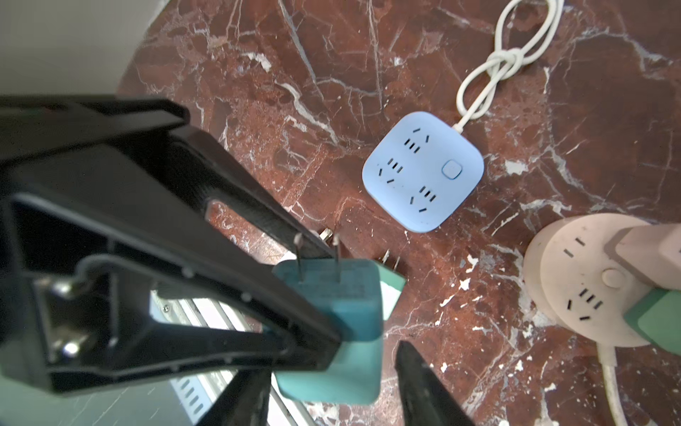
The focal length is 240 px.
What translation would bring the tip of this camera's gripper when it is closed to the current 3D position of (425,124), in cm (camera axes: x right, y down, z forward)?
(9.7, -13.7, 15.1)

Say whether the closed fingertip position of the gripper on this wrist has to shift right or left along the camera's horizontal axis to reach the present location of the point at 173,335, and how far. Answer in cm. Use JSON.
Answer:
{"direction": "left", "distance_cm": 4.9}

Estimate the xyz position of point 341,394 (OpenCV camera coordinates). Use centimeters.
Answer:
(0.3, 5.6, 7.9)

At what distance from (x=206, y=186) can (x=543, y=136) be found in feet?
1.02

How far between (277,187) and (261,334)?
253 millimetres

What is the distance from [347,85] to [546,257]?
270mm

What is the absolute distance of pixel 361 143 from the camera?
29.2cm

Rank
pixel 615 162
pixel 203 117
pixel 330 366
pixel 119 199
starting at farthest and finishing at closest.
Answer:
pixel 203 117 > pixel 615 162 > pixel 330 366 > pixel 119 199

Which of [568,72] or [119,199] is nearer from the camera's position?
[119,199]

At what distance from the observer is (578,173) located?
9.20 inches

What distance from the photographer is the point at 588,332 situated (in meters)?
0.20

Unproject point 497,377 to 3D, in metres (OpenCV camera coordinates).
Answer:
(0.162, 0.148, 0.234)

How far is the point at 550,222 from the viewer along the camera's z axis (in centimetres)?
23.5

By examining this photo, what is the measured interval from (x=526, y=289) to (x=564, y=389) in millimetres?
86

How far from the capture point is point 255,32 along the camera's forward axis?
34.7 cm

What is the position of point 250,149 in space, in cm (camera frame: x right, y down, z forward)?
(-11.1, -8.3, 33.0)

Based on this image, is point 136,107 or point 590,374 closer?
point 136,107

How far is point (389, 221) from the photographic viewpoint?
0.27 metres

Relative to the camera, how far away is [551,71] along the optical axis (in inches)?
9.76

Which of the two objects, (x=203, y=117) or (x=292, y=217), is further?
(x=203, y=117)

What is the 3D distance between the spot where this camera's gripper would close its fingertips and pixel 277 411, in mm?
256

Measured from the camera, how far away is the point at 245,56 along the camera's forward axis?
34.7 centimetres

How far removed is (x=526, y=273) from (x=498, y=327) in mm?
56

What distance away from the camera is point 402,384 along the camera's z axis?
0.09 metres

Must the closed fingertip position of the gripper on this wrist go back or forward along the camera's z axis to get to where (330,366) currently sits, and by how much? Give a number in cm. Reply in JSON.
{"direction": "back", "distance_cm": 1.8}

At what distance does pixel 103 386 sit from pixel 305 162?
0.27 meters

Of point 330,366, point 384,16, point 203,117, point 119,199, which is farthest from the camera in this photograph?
point 203,117
